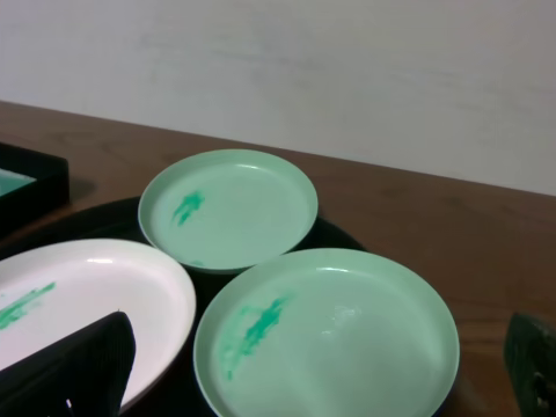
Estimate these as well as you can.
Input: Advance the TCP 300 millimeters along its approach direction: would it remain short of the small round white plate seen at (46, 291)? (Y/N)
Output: N
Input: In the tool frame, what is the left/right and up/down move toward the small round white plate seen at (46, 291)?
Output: left by 218 millimeters and down by 117 millimeters
